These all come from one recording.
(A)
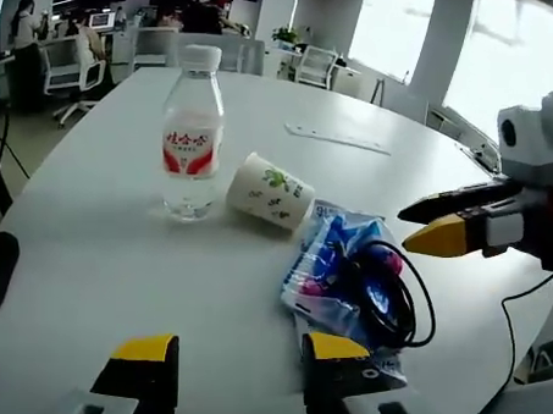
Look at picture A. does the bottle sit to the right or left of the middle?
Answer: left
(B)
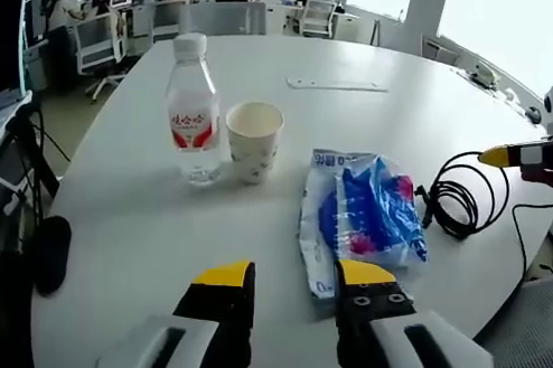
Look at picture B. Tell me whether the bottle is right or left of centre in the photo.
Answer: left
